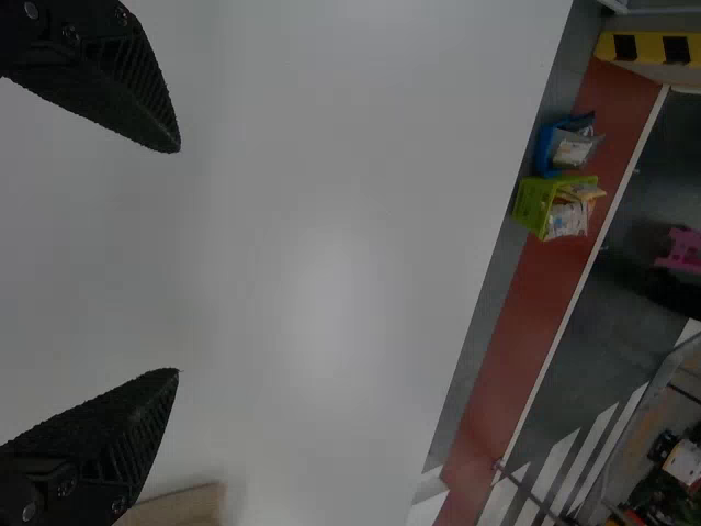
- I want the one farther from the camera, the spot at pixel (167, 289) or the spot at pixel (622, 116).
Options: the spot at pixel (167, 289) | the spot at pixel (622, 116)
- the spot at pixel (622, 116)
- What is the distance between the camera and the spot at pixel (58, 185)?
Options: 0.49 metres | 0.23 metres | 1.05 metres
- 0.23 metres
- What's the range from the camera to the spot at pixel (479, 458)?
Options: 4.92 metres | 2.06 metres | 3.18 metres | 7.60 metres
- 3.18 metres
- In terms of distance to the camera, which is greater: the spot at pixel (632, 20) or the spot at pixel (251, 383)?
Options: the spot at pixel (632, 20) | the spot at pixel (251, 383)
- the spot at pixel (632, 20)
- Let me know the depth of the spot at pixel (662, 96).
Options: 2.40 metres | 4.49 metres | 8.37 metres | 15.61 metres
- 2.40 metres
